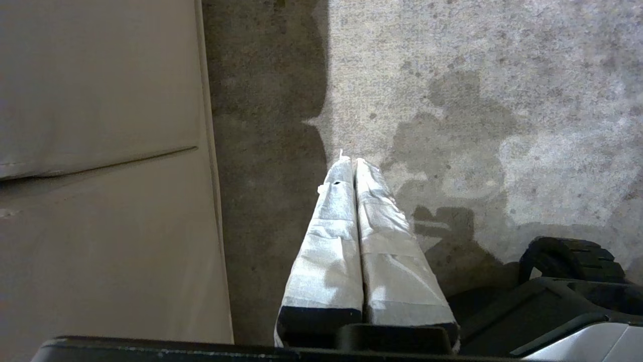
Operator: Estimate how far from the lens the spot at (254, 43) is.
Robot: Around 18.5 in.
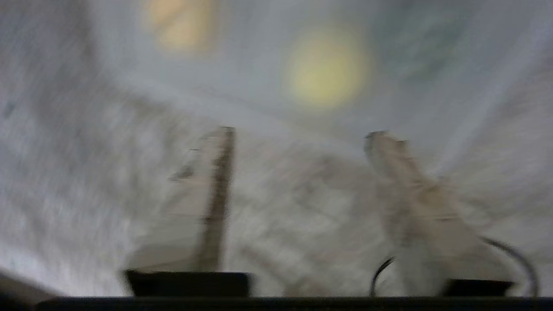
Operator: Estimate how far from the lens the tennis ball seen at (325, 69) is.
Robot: Around 10.2 in.
